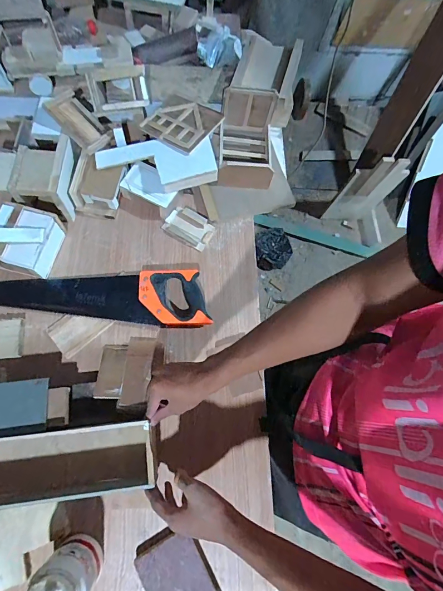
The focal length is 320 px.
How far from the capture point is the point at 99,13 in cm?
93.9

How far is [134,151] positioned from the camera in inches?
28.27

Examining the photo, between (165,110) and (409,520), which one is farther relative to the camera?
(165,110)

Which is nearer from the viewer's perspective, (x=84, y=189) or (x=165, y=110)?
(x=84, y=189)

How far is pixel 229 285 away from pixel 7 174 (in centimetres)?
49.8

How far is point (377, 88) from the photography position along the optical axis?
57.81 inches

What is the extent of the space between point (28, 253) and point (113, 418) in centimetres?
35.5

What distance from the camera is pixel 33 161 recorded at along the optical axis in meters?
0.645

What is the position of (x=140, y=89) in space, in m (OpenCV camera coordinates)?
(-0.182, -0.458, 0.709)

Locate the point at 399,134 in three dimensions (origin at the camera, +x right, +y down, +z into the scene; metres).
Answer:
(0.830, -0.760, 1.569)

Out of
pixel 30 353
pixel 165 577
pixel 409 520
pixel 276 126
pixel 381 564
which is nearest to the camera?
pixel 409 520

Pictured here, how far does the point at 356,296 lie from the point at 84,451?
20.16 inches

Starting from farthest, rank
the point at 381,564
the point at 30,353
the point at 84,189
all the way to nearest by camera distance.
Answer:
the point at 84,189 > the point at 30,353 > the point at 381,564

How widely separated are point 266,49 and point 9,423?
1065 millimetres

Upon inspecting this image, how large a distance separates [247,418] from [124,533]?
27.7cm

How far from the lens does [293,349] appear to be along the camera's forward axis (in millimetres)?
440

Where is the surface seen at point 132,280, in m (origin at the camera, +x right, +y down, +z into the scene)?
(-0.187, -0.032, 0.666)

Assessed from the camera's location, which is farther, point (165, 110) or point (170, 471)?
point (165, 110)

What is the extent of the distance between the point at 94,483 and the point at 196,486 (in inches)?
8.44

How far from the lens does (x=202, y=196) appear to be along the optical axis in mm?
750

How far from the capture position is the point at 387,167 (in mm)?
1257

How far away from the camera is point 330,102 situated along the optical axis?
1.518m

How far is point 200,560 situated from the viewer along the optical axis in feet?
1.739
